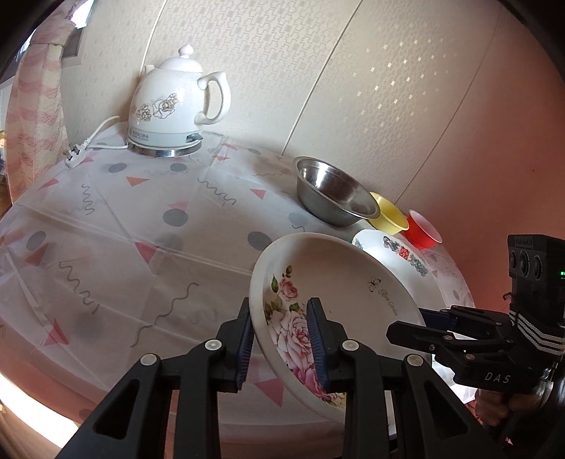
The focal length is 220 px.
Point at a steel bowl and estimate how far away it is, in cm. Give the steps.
Location: (336, 208)
Edge pixels: (295, 171), (367, 218)
Span in pixels = √((367 − 295)² + (218 − 171)²) = 86 px
Real span ≈ 13.0 cm
Distance = focal length × real span / span in pixels = 220 × 13.0 / 86 = 33.3 cm
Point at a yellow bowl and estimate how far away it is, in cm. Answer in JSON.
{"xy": [383, 224], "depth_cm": 39.6}
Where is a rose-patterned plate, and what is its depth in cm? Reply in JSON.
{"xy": [301, 267], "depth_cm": 16.6}
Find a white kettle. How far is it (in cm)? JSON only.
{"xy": [171, 97], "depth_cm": 24.0}
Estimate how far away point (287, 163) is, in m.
0.47
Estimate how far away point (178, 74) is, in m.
0.23
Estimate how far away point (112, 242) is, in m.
0.17
